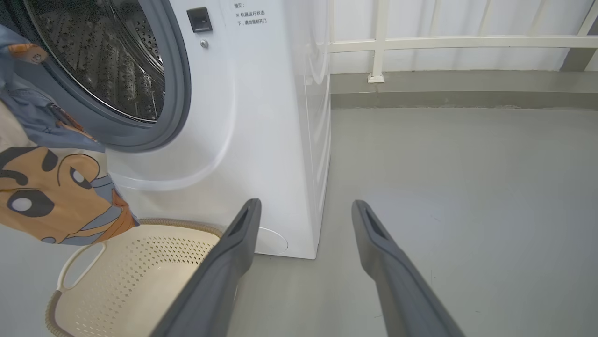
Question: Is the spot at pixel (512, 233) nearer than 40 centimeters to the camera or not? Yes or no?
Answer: No

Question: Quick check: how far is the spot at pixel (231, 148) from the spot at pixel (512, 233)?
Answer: 60.3 centimeters

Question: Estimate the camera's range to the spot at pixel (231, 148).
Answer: 30.6 centimeters

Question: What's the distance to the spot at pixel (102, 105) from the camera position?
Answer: 41.3 centimeters

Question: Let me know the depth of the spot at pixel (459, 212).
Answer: 53.5 centimeters

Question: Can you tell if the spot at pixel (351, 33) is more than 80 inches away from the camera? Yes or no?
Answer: No

